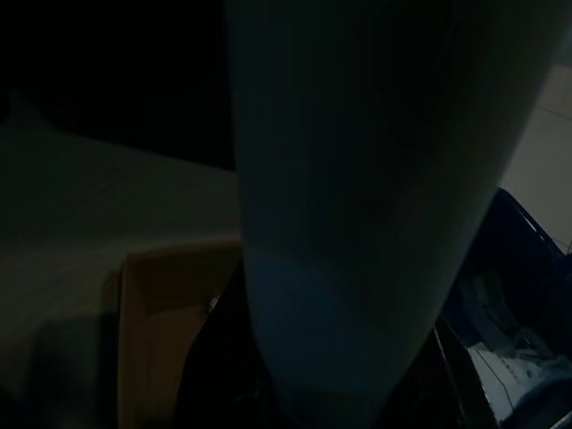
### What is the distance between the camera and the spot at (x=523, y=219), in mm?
Roughly 664 mm

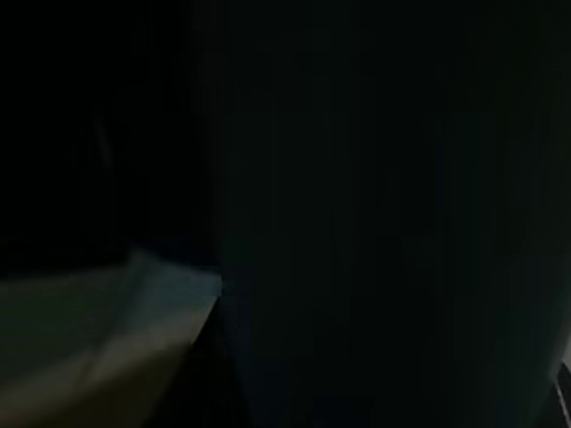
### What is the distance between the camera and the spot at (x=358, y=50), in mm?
Roughly 42 mm

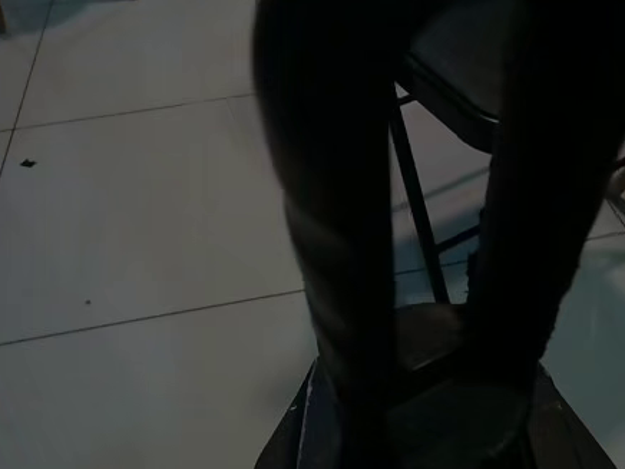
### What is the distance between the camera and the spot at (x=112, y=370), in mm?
Roughly 871 mm

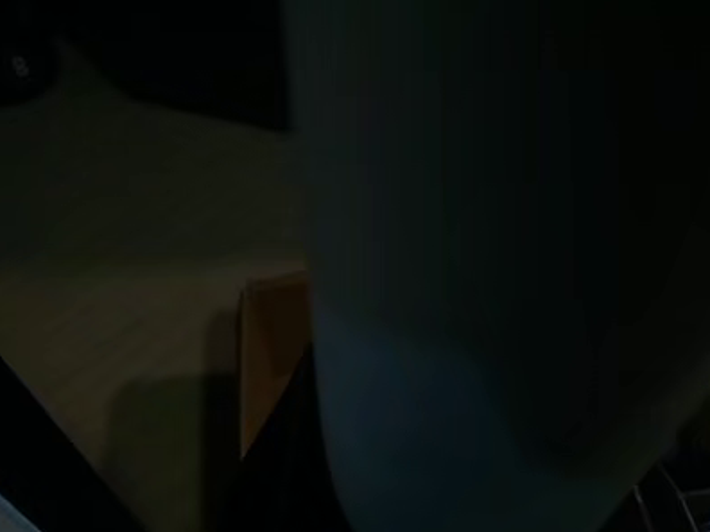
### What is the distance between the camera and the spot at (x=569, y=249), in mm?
Roughly 47 mm

